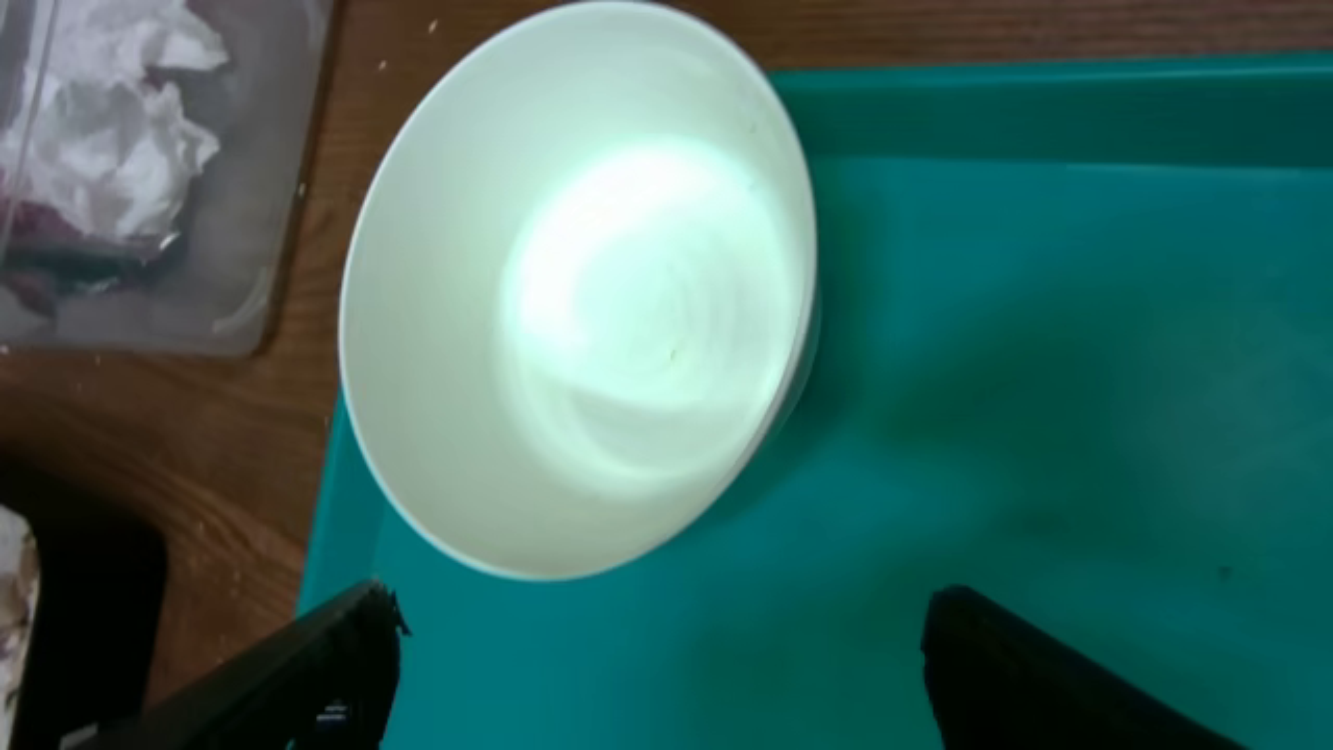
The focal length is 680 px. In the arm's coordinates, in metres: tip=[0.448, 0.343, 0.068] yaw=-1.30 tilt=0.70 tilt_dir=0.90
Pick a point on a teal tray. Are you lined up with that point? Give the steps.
Teal tray: at (1052, 446)
Where the gripper would land, going straight down: (797, 554)
Gap right in the picture ≈ 0.054 m
Gap up in the picture ≈ 0.025 m
Picture right, in the arm's axes = (cos(yaw), sin(yaw)) = (cos(-1.30), sin(-1.30)) = (0.267, -0.964)
Picture up, in the arm's axes = (-sin(yaw), cos(yaw)) = (0.964, 0.267)
Move = gap right × picture right + gap up × picture up = 0.054 × (0.267, -0.964) + 0.025 × (0.964, 0.267) = (0.039, -0.045) m
Target = tip + move = (0.448, 0.343) + (0.039, -0.045) = (0.487, 0.298) m
Length of the move = √(0.039² + (-0.045)²) = 0.060 m
Lined up (within 0.02 m)? 0.060 ≥ 0.02, so no
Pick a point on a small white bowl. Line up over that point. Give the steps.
Small white bowl: at (580, 282)
Where the gripper would land, going straight down: (797, 554)
Gap right in the picture ≈ -0.054 m
Gap up in the picture ≈ 0.068 m
Picture right, in the arm's axes = (cos(yaw), sin(yaw)) = (cos(-1.30), sin(-1.30)) = (0.267, -0.964)
Picture up, in the arm's axes = (-sin(yaw), cos(yaw)) = (0.964, 0.267)
Move = gap right × picture right + gap up × picture up = -0.054 × (0.267, -0.964) + 0.068 × (0.964, 0.267) = (0.051, 0.070) m
Target = tip + move = (0.448, 0.343) + (0.051, 0.070) = (0.499, 0.413) m
Length of the move = √(0.051² + 0.070²) = 0.087 m
Lined up already (within 0.02 m)? 0.087 ≥ 0.02, so no
